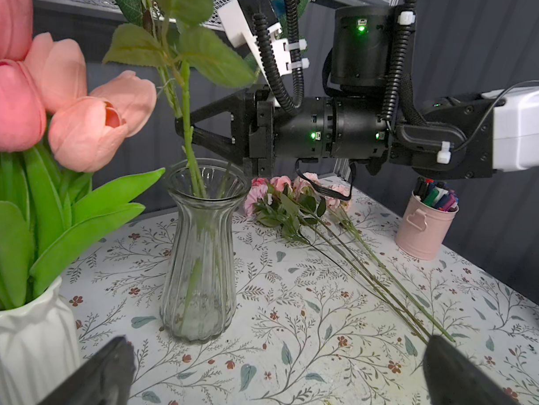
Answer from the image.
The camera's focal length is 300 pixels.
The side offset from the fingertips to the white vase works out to 177 mm left.
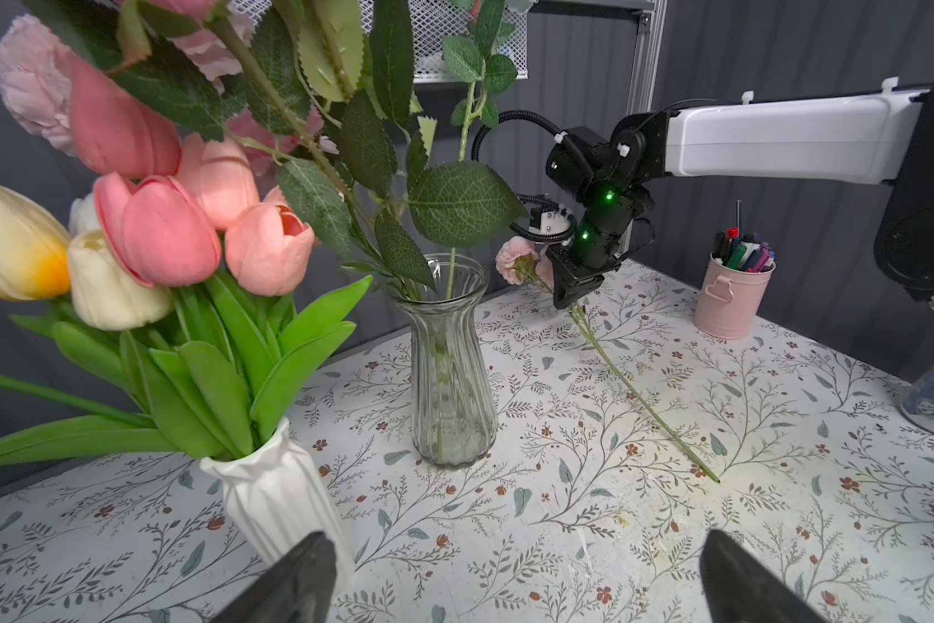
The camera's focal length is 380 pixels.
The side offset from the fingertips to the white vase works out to 160 mm left.
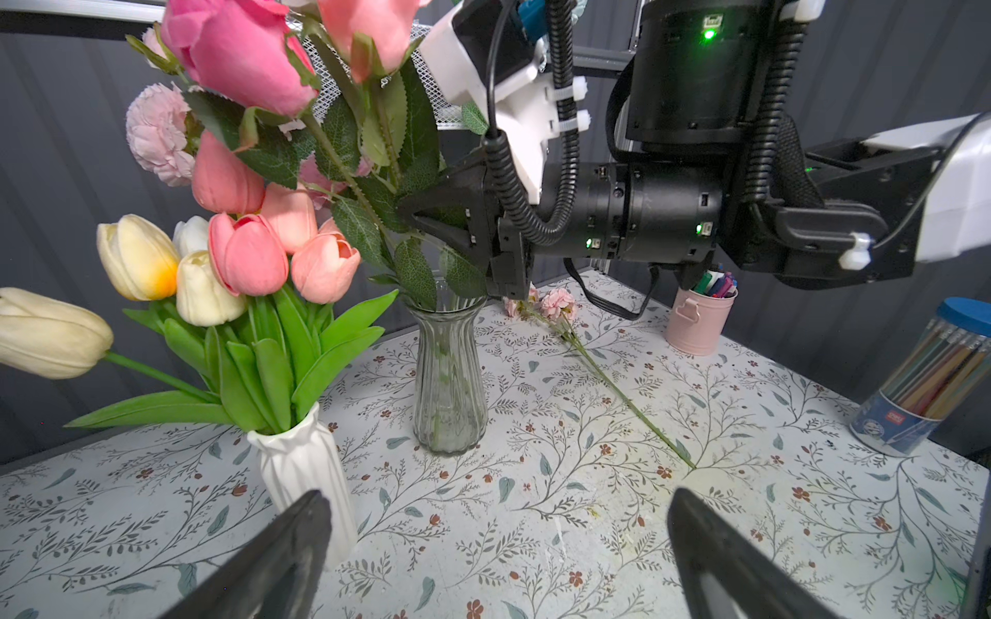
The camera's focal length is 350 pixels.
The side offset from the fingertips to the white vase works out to 156 mm left.
